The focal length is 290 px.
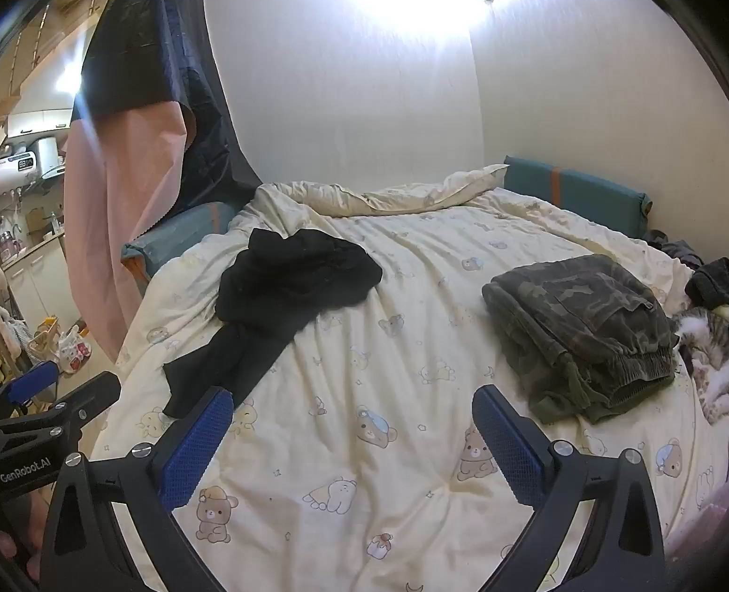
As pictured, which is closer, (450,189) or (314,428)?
(314,428)

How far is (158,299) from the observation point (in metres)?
0.49

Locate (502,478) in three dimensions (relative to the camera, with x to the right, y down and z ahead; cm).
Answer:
(13.8, 17.8, 21.9)

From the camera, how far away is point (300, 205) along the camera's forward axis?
3.608 feet

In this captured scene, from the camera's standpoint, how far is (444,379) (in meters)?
0.35

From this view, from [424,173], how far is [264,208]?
3.467ft

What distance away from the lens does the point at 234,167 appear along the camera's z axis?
101.8 cm

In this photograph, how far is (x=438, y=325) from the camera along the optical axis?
0.45m

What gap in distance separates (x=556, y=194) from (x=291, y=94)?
1.47 m

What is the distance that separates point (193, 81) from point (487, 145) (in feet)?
5.43

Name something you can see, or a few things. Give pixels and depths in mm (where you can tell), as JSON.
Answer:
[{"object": "black pants", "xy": [280, 303], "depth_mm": 520}, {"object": "cat", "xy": [706, 360]}]

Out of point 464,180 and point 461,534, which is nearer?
point 461,534

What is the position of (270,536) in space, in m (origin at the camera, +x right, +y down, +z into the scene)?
(-0.086, 0.225, 0.189)

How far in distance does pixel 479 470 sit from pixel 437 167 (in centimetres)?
175.1

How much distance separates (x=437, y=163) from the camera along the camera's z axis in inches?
64.40

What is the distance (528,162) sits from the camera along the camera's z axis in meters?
1.14

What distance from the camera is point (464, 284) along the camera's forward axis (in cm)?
53.8
